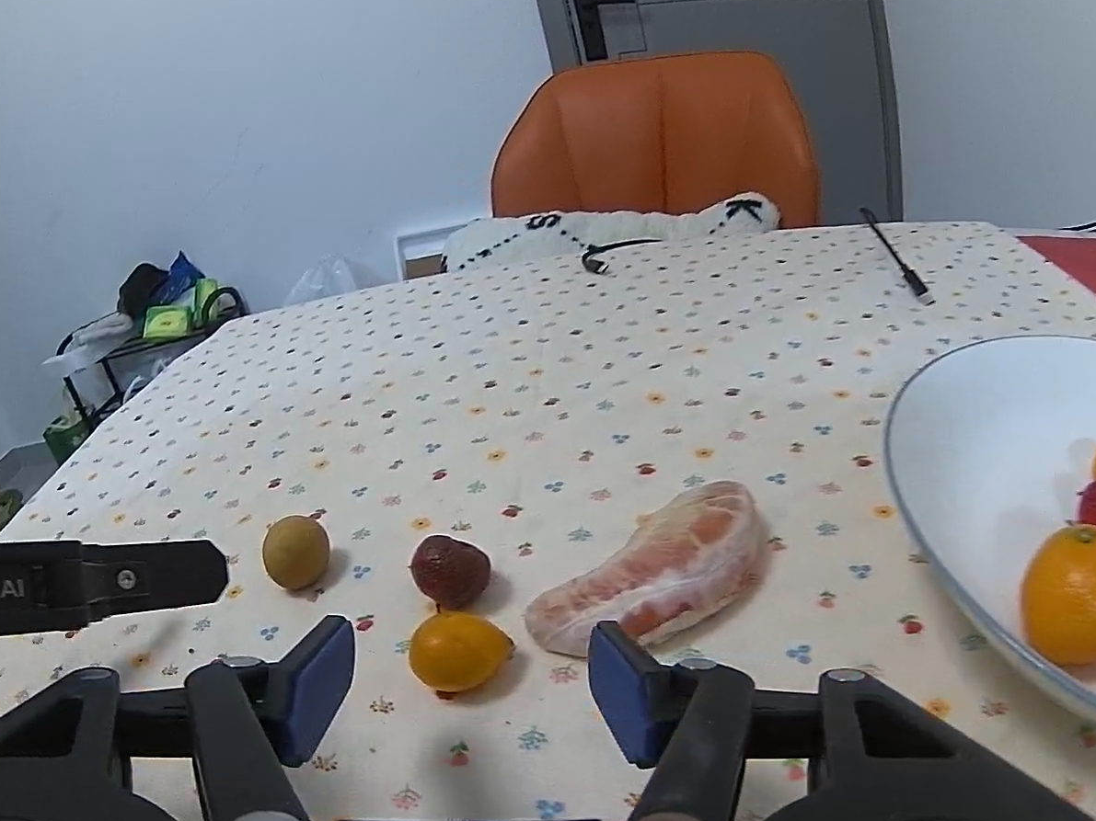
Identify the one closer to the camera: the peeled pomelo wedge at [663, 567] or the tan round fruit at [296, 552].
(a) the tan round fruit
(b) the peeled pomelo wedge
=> (b)
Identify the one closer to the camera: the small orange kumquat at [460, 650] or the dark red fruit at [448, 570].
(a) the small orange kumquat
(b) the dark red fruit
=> (a)
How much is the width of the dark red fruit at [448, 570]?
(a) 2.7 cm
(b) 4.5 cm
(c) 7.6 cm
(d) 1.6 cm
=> (a)
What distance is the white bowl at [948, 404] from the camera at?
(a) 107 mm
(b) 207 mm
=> (b)
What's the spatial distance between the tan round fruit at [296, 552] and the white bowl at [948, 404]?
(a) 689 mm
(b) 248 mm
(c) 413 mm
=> (b)
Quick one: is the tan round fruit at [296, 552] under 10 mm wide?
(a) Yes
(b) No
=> (b)
